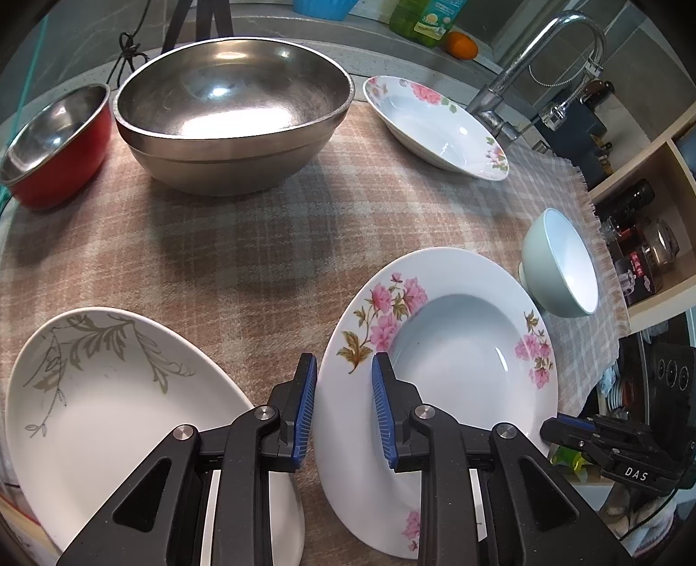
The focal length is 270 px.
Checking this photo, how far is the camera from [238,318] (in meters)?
0.133

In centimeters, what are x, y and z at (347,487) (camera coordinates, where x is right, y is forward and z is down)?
(0.0, 9.7, 9.2)

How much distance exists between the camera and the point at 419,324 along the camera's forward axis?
0.504 ft

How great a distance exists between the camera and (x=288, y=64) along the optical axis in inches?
5.92

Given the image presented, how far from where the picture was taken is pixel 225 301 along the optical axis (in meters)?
0.134

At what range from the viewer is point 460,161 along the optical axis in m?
0.267

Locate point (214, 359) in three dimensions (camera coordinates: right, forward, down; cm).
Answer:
(-6.7, 12.1, 3.8)

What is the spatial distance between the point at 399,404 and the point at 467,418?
10.5cm

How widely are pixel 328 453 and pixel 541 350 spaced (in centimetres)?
18.0

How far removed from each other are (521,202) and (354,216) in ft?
0.828

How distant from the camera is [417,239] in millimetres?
195

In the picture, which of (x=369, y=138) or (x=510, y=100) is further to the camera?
(x=510, y=100)

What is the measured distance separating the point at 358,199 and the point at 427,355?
0.117 metres

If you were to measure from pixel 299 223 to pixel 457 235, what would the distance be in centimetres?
13.2

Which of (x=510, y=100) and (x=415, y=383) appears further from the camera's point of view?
(x=510, y=100)

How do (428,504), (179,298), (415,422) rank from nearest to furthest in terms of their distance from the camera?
1. (428,504)
2. (415,422)
3. (179,298)

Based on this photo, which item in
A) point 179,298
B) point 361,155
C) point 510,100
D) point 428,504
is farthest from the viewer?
point 510,100

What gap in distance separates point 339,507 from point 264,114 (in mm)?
243

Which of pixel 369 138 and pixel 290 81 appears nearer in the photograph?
pixel 290 81

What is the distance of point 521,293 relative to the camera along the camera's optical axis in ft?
0.593

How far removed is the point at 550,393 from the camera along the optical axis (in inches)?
6.33

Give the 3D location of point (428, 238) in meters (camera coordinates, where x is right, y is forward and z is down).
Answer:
(0.062, 0.200, -0.034)

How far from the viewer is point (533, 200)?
0.312m
